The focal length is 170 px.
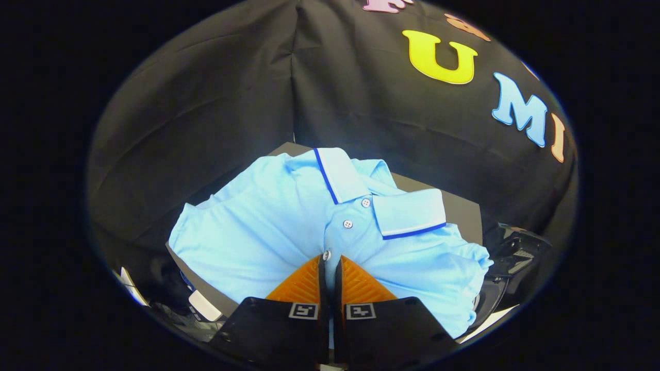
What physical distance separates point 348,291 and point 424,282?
77mm

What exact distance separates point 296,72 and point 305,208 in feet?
2.343

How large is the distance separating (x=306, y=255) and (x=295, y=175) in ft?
0.392

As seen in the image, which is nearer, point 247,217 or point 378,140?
point 247,217

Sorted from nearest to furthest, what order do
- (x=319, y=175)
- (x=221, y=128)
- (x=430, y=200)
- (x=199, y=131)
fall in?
(x=430, y=200)
(x=319, y=175)
(x=199, y=131)
(x=221, y=128)

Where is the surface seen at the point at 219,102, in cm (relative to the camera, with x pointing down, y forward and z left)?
(-36.5, 40.5, 40.7)

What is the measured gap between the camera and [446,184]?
0.711m

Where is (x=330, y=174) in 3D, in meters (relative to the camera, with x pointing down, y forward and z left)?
(-0.025, 0.202, 0.005)

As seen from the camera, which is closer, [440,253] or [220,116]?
[440,253]

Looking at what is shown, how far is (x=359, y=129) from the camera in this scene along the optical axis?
2.365 ft

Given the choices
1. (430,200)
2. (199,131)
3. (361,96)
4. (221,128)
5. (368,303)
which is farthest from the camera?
(361,96)

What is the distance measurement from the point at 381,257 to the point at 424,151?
2.307ft

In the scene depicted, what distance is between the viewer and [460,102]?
0.436 m

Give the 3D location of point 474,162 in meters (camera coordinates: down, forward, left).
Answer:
(-0.160, 0.558, -0.632)

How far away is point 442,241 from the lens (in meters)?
0.141

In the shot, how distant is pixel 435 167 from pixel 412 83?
452mm

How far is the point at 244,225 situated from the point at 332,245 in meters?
0.097

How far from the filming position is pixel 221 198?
195 mm

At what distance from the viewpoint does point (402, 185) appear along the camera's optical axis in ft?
0.795

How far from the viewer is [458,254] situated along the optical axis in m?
0.129

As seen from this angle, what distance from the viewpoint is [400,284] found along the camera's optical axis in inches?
4.63

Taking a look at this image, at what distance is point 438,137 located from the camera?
0.595 metres

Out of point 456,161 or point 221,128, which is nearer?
point 221,128
